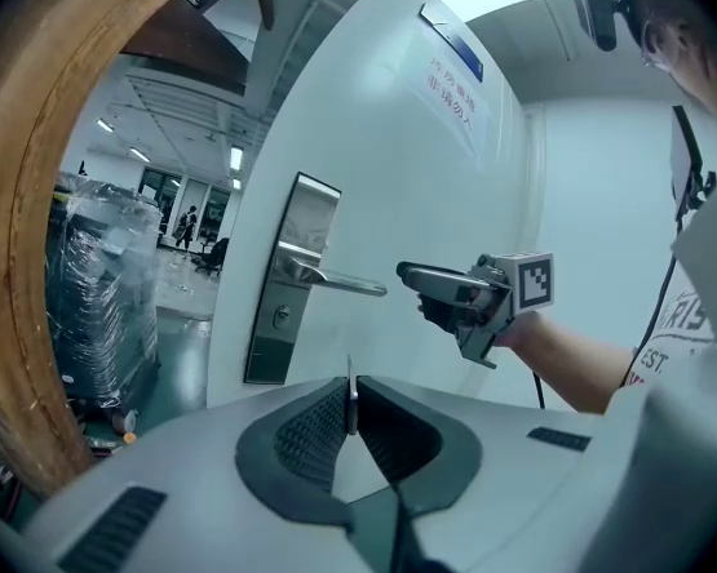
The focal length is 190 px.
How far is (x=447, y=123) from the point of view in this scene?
0.344 metres

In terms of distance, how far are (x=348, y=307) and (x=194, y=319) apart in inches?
108.92

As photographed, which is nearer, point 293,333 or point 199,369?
point 293,333

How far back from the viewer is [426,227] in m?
0.375

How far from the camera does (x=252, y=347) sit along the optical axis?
0.842 ft

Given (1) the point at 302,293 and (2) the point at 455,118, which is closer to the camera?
(1) the point at 302,293

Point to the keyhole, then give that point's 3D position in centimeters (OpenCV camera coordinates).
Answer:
(279,319), at (-11.4, 4.8, 26.8)

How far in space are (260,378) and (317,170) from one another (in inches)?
12.89

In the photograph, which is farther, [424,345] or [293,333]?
[424,345]

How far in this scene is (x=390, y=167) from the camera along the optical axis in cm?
30.6

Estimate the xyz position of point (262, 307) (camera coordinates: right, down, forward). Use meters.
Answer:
(-0.132, 0.030, 0.252)

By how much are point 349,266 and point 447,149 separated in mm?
348

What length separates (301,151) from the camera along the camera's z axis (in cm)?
23.3

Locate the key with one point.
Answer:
(350, 390)

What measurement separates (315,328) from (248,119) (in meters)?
2.407

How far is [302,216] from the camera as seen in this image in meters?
0.254

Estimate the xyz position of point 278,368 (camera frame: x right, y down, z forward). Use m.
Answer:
(-0.127, 0.132, 0.284)

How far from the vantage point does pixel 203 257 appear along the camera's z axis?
2.966 metres

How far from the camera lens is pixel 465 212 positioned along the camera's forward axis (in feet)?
1.398
